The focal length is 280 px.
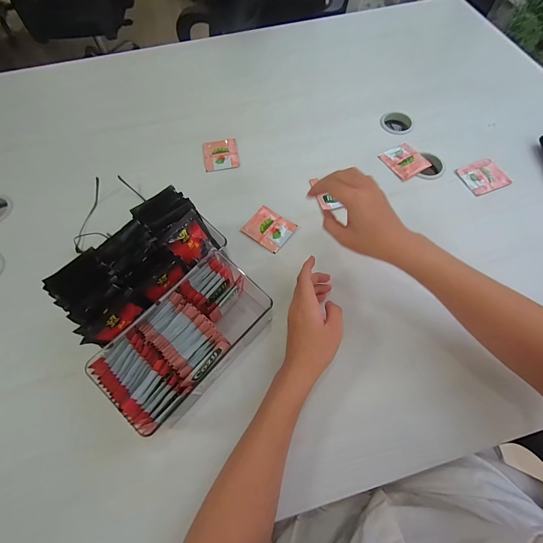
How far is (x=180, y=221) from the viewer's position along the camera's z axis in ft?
1.29

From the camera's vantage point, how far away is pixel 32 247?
544 mm

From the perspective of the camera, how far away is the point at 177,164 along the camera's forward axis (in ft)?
1.79

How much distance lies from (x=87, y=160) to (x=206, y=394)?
563mm

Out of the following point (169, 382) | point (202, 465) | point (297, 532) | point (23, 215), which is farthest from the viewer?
point (23, 215)

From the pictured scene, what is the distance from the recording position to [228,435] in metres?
0.39

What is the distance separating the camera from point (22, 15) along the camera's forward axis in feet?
4.55

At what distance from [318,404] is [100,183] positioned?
510 mm

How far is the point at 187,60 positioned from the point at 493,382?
3.330 feet

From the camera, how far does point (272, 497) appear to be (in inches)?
12.01

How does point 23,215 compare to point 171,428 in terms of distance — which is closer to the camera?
point 171,428

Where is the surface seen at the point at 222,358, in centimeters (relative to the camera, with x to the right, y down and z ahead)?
(-6.0, 10.7, 34.8)

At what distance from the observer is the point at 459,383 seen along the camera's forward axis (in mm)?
391

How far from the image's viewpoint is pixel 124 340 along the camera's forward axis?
33.4cm

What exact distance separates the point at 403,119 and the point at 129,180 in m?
0.56

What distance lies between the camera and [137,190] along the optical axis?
0.52 metres

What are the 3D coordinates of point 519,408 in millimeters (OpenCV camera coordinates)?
(320, 177, 366)

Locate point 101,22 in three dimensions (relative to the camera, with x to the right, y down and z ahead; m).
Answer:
(-0.866, -1.268, 1.442)

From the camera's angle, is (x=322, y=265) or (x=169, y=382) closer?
(x=169, y=382)

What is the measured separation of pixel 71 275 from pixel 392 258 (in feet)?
1.26

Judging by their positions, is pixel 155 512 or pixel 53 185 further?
pixel 53 185

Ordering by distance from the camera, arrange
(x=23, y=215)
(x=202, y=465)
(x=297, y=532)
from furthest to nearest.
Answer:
(x=23, y=215) → (x=297, y=532) → (x=202, y=465)

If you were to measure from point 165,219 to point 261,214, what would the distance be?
17.1cm
